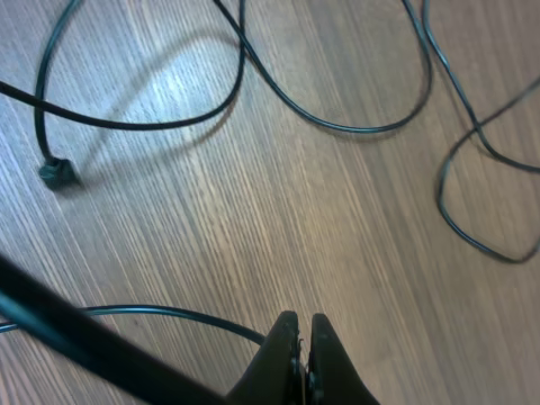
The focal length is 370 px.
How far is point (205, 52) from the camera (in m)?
0.23
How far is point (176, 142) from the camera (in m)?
0.22
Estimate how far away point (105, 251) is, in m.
0.21
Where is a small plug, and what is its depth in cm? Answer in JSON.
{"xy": [56, 173], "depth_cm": 20.1}
